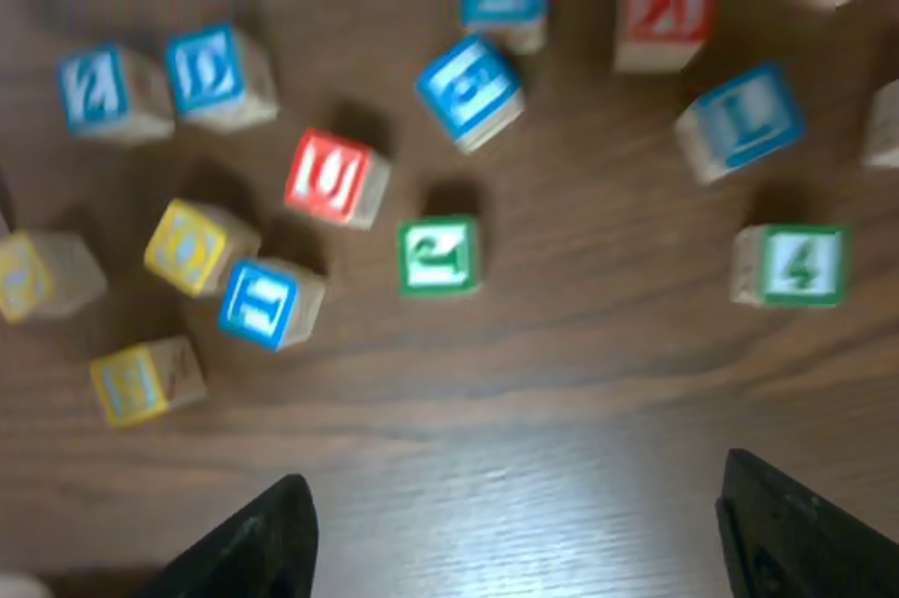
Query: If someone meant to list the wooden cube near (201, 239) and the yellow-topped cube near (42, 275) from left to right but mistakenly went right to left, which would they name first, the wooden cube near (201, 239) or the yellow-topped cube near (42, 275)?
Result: the wooden cube
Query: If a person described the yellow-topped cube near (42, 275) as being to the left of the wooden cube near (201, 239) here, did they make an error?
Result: no
